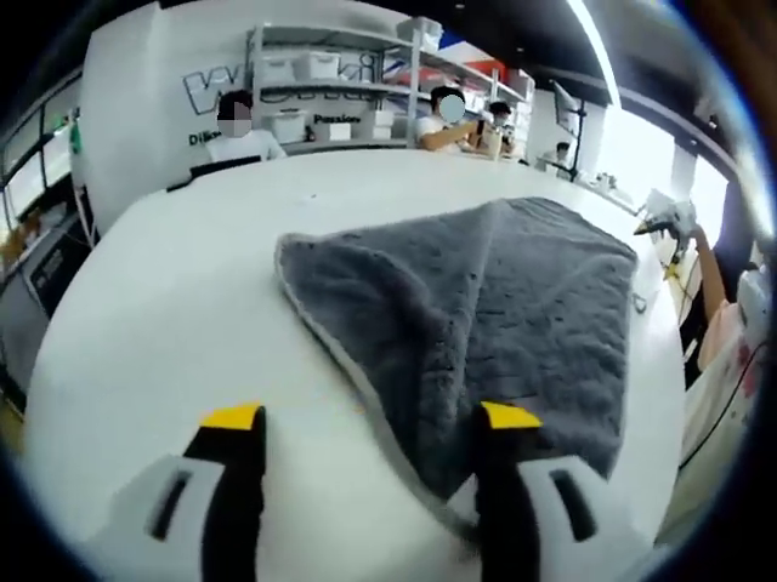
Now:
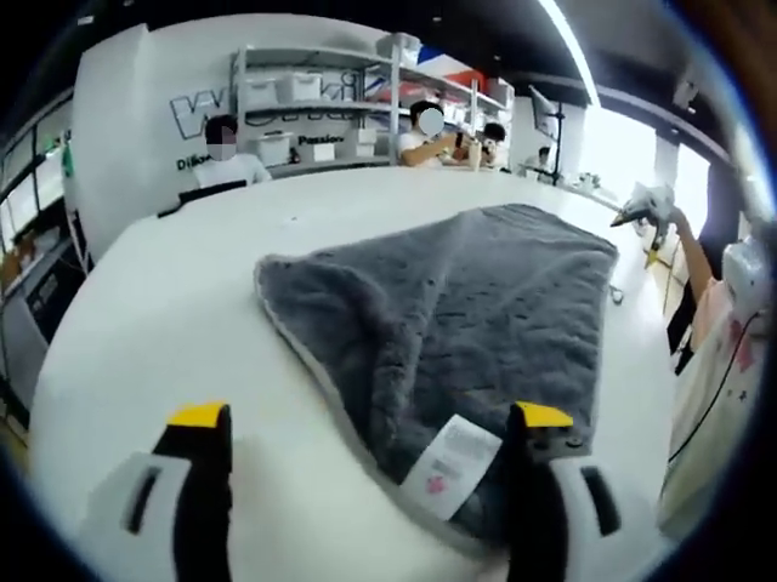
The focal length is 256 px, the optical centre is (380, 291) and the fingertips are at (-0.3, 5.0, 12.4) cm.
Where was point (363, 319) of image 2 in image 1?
[404, 312]
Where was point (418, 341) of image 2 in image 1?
[464, 341]
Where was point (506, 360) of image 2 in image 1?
[547, 366]
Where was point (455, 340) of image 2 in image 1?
[498, 341]
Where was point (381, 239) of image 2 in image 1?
[410, 223]
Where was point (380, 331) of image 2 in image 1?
[427, 329]
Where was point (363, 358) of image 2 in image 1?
[405, 358]
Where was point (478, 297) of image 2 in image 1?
[516, 295]
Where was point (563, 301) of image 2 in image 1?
[594, 305]
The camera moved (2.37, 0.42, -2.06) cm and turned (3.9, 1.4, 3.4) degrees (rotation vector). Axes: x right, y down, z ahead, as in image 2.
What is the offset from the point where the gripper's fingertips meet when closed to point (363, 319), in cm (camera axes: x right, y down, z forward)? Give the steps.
Same point in image 1: (404, 312)
Lens distortion: small
Without the rotation = (404, 312) rotated by (-3.9, -1.4, -3.4) degrees = (400, 328)
Disparity in x = 400 − 363 = 37 px
Pixels from centre = 400 − 380 = 20 px
Depth = (focal length × move right − pixels from centre × move ahead) / disparity = (256 × 2.37 − 20 × (-2.06)) / 37 = (606.72 − (-41.2)) / 37 = 647.92 / 37 = 17.5 cm
Right of the camera = (x − centre x) × depth / focal length = (363 − 380) × 17.5 / 256 = -1.2 cm
Down from the camera = (y − centre y) × depth / focal length = (319 − 291) × 17.5 / 256 = 1.9 cm
Offset = (right, down, depth) − fingertips = (-1.2, 1.9, 17.5) − (-0.3, 5.0, 12.4) = (-0.9, -3.1, 5.1) cm
Between the fingers? no
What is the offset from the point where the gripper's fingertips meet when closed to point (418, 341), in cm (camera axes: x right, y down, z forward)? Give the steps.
Same point in image 1: (464, 341)
Lens distortion: too large to triangulate
Depth by eye ≈ 16.0 cm
Right of the camera = (x − centre x) × depth / focal length = (418 − 380) × 16.0 / 256 = 2.4 cm
Down from the camera = (y − centre y) × depth / focal length = (341 − 291) × 16.0 / 256 = 3.1 cm
Offset = (right, down, depth) − fingertips = (2.4, 3.1, 16.0) − (-0.3, 5.0, 12.4) = (2.7, -1.9, 3.6) cm
Between the fingers? no
